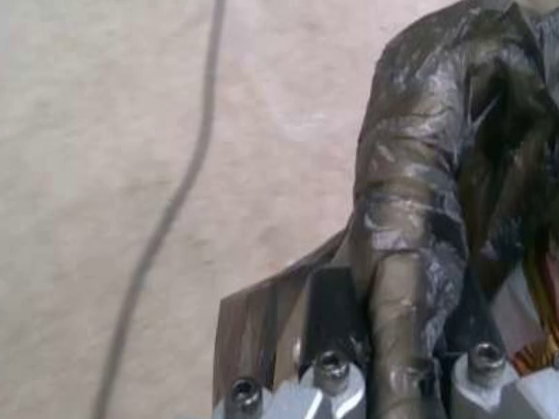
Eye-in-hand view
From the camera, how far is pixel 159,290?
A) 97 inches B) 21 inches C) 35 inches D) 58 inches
B
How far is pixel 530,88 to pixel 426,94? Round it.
2 inches
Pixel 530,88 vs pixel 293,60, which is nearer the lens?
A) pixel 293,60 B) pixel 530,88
B
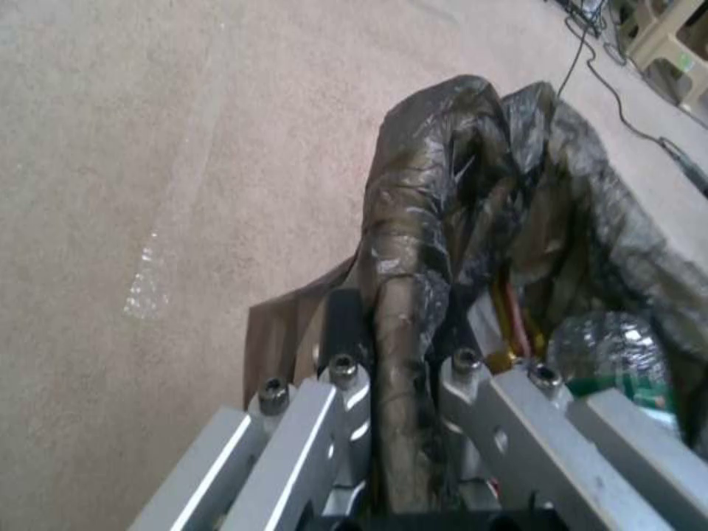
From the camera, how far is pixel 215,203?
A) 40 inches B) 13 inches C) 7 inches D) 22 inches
D
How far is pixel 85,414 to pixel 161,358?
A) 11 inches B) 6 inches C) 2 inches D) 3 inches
D
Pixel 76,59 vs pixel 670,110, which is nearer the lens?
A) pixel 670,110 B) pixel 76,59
B
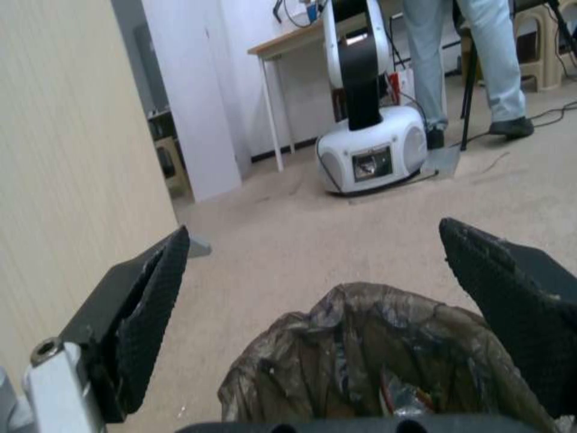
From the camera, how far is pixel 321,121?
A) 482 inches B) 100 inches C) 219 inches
B
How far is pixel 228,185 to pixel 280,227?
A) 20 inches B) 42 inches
B
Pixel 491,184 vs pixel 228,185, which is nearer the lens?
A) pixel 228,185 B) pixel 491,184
B
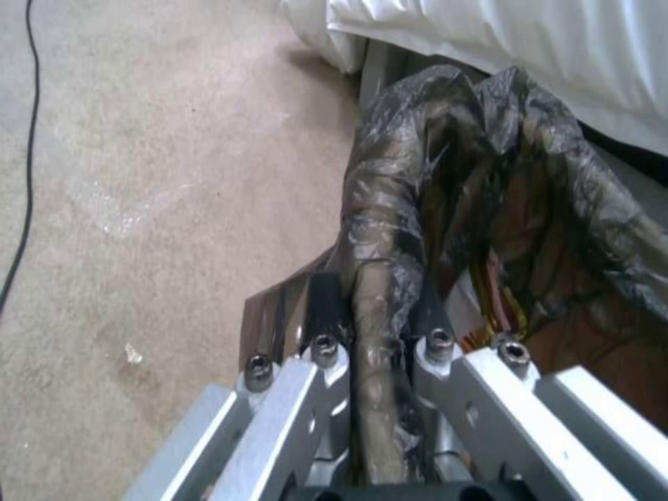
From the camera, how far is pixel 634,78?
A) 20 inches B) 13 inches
A
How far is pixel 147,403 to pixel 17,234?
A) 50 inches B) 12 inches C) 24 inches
B
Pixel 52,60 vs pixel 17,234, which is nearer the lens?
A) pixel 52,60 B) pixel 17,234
B
